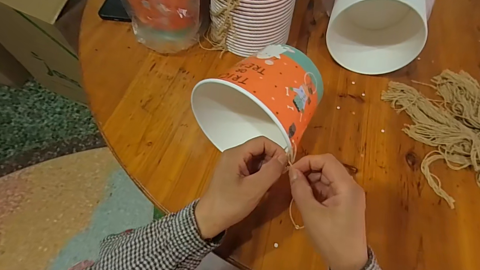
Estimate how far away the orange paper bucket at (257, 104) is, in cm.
37.0
